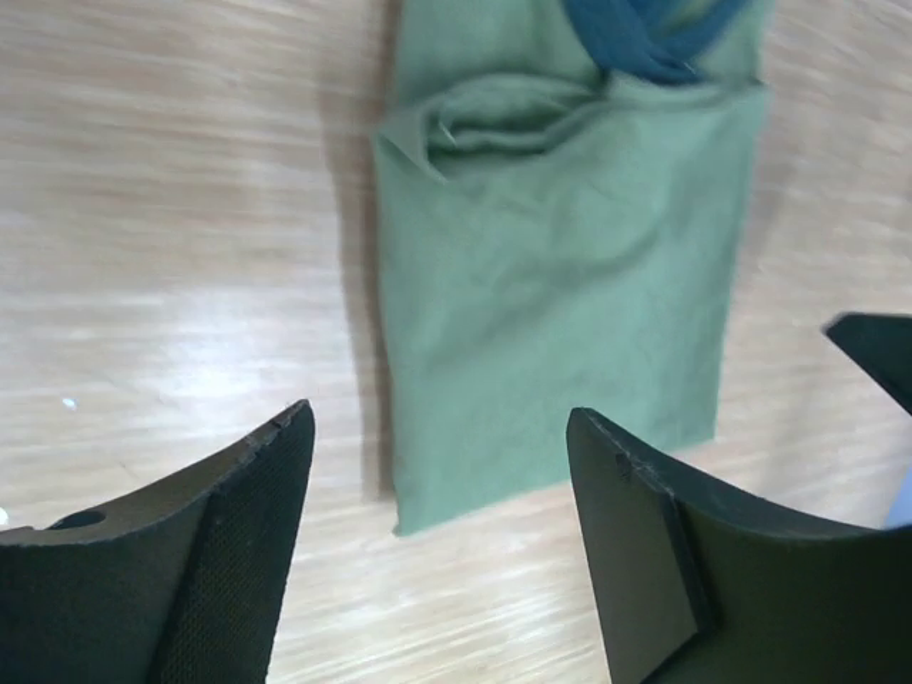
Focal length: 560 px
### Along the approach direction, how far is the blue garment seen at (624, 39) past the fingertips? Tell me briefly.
0.163 m along the approach axis.

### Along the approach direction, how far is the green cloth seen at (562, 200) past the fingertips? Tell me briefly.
0.133 m along the approach axis.

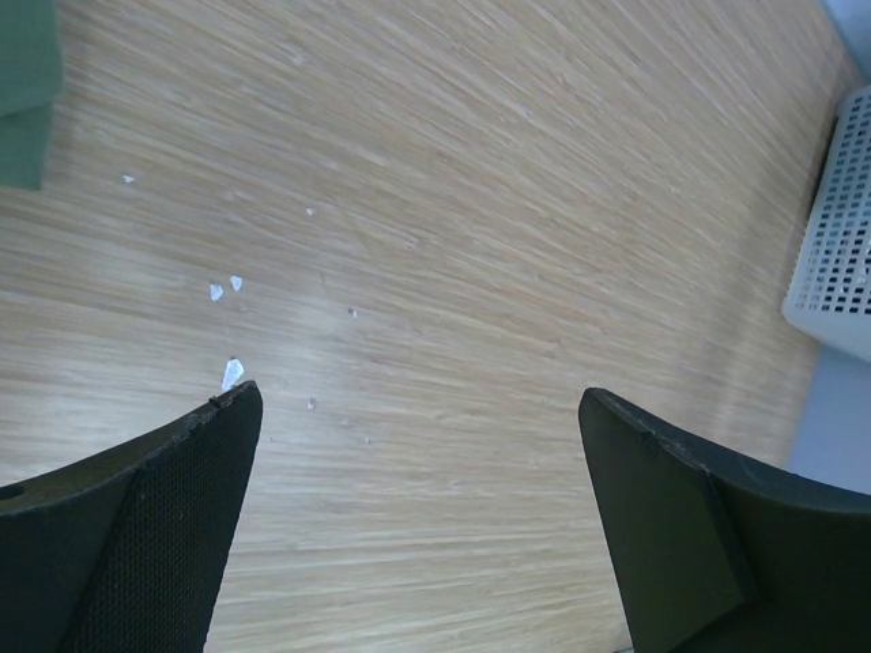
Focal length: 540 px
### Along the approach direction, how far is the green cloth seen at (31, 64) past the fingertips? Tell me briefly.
0.098 m along the approach axis.

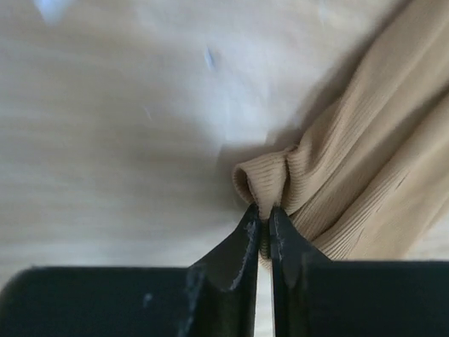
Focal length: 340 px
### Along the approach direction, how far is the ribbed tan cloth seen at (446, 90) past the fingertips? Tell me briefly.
0.070 m along the approach axis.

